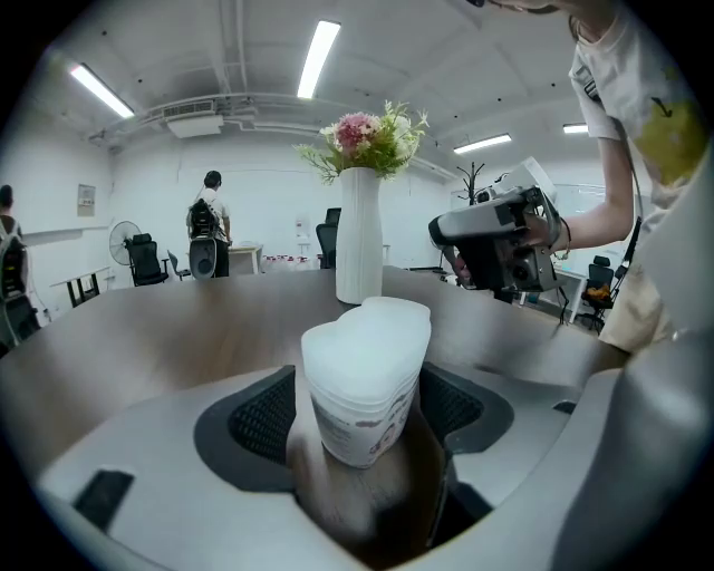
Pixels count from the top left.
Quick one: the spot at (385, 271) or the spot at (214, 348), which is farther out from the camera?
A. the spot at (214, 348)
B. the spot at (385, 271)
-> B.
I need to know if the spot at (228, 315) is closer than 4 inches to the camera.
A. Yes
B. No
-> B.
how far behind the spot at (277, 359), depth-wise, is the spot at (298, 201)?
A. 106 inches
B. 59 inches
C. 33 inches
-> A.
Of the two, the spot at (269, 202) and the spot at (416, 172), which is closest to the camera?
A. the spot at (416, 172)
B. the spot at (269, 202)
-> B.
